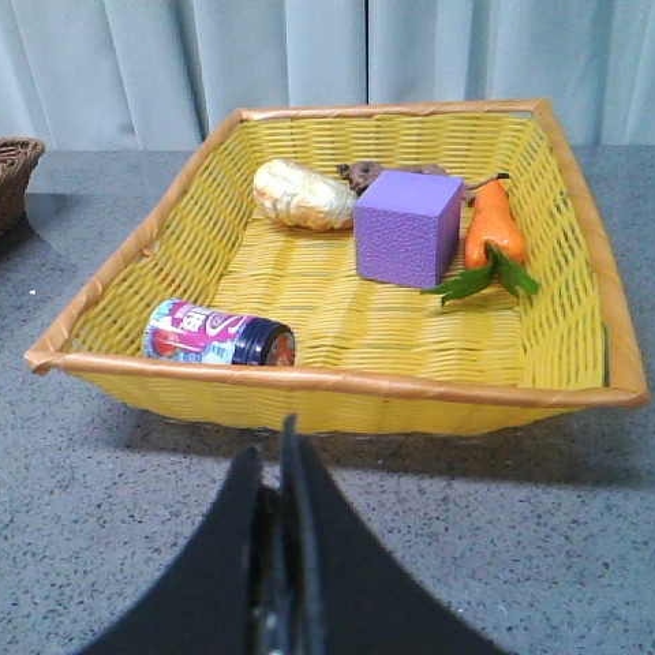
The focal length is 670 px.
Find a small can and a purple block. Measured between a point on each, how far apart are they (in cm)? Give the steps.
Small can: pixel (184, 330), depth ≈ 37.3 cm
Purple block: pixel (407, 214), depth ≈ 44.6 cm
Offset in the image plane ≈ 15.8 cm
Depth offset = 44.6 − 37.3 = 7.3 cm
Distance = √(offset in the image plane² + depth offset²) = √(15.8² + 7.3²) = 17.4 cm
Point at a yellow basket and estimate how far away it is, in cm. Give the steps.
Position in the image: (392, 360)
Edge pixels: (90, 280), (613, 262)
Apparent span = √((613 − 90)² + (280 − 262)²) = 523 px
Real span ≈ 29.8 cm
Distance = focal length × real span ÷ apparent span = 670 × 29.8 ÷ 523 = 38.2 cm
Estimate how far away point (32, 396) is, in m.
0.423
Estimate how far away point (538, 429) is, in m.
0.360
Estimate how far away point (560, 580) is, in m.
0.285
